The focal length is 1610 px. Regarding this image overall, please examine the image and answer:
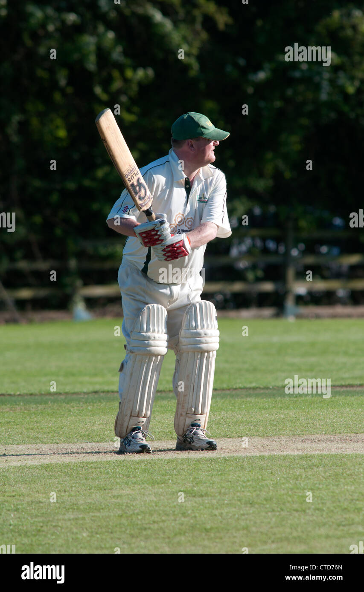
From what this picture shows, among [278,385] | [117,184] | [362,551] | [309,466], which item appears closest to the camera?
[362,551]

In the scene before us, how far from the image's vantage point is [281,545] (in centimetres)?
593

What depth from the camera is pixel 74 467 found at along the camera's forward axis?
852 centimetres

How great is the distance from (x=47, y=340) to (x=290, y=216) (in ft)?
35.5

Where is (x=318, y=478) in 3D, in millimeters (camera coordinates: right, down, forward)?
(655, 876, 7723)

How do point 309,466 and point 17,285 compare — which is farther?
point 17,285

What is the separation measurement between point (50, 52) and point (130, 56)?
2.40m

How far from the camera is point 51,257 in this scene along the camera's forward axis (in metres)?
32.5

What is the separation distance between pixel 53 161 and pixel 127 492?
2425cm

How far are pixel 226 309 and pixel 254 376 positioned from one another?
1745cm

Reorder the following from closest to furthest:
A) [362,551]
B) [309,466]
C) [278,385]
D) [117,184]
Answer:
[362,551] < [309,466] < [278,385] < [117,184]

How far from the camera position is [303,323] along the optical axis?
94.6 feet

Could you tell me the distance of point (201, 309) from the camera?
9.57 metres

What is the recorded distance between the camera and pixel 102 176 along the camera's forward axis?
31.3 metres

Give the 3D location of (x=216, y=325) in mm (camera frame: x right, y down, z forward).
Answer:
(206, 179, 9719)

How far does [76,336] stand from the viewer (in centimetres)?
2473

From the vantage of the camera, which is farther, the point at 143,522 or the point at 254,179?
the point at 254,179

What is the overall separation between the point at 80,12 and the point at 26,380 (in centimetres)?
1512

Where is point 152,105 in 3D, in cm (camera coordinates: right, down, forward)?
(-58, -378, 3189)

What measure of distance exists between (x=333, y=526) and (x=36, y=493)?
1.80 m

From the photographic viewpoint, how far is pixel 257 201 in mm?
33812

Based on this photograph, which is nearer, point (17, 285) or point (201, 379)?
point (201, 379)

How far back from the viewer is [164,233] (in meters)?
8.97
